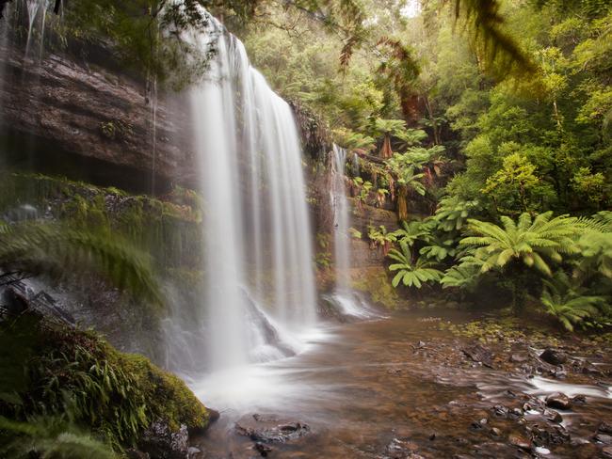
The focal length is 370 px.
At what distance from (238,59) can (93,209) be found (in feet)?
16.1

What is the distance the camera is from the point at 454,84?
46.0 ft

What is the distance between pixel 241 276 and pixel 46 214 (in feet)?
13.6

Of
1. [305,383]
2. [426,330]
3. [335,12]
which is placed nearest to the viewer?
[335,12]

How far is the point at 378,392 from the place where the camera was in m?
4.17

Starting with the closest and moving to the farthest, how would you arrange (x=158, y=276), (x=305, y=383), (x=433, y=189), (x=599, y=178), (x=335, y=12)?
(x=335, y=12) → (x=305, y=383) → (x=158, y=276) → (x=599, y=178) → (x=433, y=189)

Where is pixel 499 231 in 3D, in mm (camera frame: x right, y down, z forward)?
(4740, 58, 9078)

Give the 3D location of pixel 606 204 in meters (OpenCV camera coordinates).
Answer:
(8.33, -0.69, 10.27)

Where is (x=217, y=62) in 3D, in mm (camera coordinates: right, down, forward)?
(-1579, -2998, 6648)

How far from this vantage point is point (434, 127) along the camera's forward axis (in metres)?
16.8

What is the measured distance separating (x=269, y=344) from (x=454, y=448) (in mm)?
4128

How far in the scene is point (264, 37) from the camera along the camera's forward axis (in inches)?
623

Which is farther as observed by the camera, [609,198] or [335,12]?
[609,198]

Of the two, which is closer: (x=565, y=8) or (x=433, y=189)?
(x=565, y=8)

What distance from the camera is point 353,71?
12352 millimetres

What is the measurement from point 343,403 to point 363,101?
3.01 meters

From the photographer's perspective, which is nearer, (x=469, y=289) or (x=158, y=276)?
(x=158, y=276)

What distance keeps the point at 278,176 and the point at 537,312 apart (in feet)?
22.6

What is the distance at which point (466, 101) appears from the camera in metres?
13.2

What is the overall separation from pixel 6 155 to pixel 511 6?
1254 cm

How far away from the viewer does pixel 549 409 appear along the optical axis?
362 centimetres

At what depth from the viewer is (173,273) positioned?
646 centimetres

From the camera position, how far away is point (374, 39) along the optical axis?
9.12 feet
